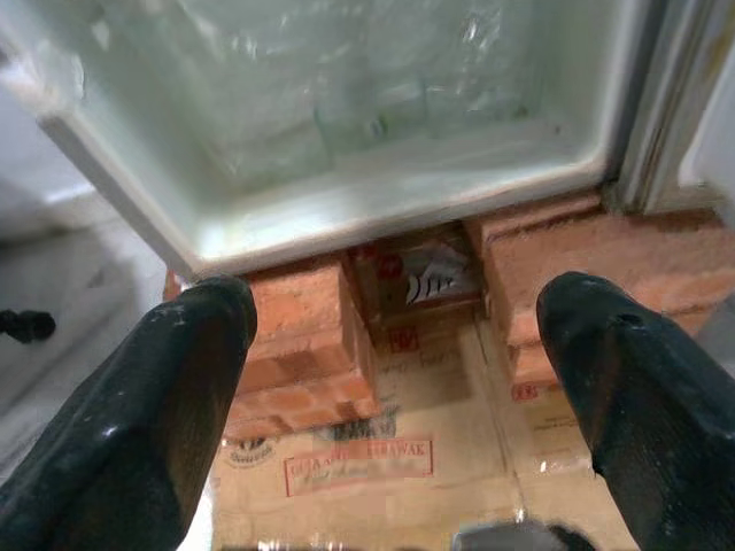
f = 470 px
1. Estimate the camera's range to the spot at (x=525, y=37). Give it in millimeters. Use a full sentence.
The estimated depth of the spot at (x=525, y=37) from the camera is 413 mm.
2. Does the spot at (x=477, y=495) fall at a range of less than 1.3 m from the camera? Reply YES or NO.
YES
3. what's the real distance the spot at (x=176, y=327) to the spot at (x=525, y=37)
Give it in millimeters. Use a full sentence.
A string stretched from the spot at (x=176, y=327) to the spot at (x=525, y=37) would measure 444 mm.
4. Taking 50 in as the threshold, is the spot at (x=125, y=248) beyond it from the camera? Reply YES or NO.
NO
